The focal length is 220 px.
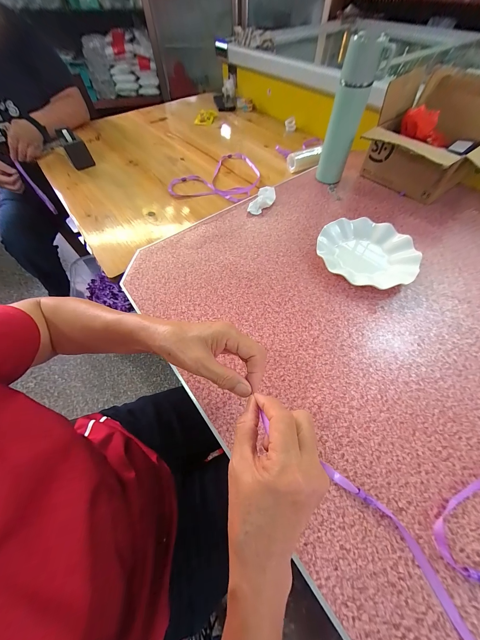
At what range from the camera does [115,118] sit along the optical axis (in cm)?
90.0

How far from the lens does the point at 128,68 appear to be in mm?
1604

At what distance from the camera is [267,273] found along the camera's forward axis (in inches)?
17.06

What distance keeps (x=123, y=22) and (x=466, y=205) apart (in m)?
2.329

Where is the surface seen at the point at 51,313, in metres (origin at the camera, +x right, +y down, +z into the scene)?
(-0.263, -0.010, 0.309)

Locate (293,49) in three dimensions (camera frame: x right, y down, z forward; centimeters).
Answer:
(25.2, -128.4, 105.0)

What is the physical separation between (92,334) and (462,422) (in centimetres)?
50.3

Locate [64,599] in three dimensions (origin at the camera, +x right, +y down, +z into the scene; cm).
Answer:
(-14.1, 22.6, 17.8)

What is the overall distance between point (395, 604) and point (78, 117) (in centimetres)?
154.6

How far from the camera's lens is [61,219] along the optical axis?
40.77 inches

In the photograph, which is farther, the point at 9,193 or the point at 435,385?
the point at 9,193

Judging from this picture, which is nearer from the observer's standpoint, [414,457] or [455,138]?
[414,457]

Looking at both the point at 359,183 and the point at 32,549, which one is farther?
the point at 359,183

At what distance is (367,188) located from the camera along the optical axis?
22.35 inches

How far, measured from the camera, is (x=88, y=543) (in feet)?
0.701

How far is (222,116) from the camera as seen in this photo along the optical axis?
90.7cm

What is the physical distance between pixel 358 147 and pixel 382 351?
61.3 cm

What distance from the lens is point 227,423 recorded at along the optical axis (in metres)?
0.295

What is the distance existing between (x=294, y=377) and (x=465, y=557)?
24.1cm

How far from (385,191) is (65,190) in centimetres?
89.4

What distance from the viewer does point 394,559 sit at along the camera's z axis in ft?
0.746

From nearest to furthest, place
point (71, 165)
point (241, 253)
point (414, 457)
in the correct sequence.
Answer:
1. point (414, 457)
2. point (241, 253)
3. point (71, 165)

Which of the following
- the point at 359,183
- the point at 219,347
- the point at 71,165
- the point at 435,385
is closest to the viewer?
the point at 219,347
